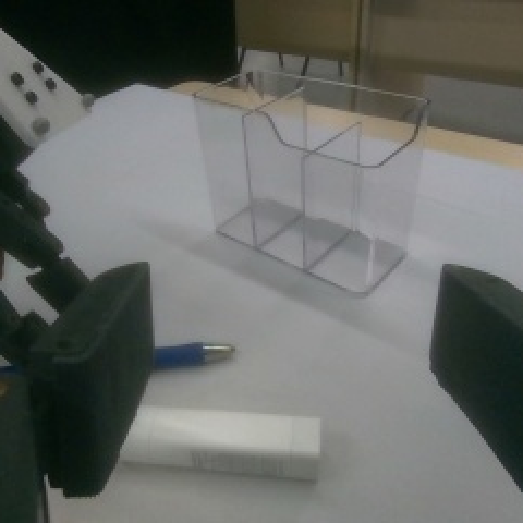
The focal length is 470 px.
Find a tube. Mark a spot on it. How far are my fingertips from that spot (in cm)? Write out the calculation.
Where the fingertips would meet: pixel (287, 298), depth ≈ 11.2 cm
Tube: pixel (225, 443), depth ≈ 19.2 cm
Ahead = object depth - fingertip depth = 19.2 - 11.2 = 8.0 cm
Right of the fingertips ≈ -1.8 cm
Down from the fingertips ≈ 6.5 cm
Total distance = √(ahead² + right² + down²) = √(8.0² + (-1.8)² + 6.5²) = 10.5 cm
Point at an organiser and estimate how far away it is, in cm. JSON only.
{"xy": [312, 173], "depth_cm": 25.3}
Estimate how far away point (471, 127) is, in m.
2.020
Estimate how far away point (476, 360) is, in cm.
8.4
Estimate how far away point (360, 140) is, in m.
0.292
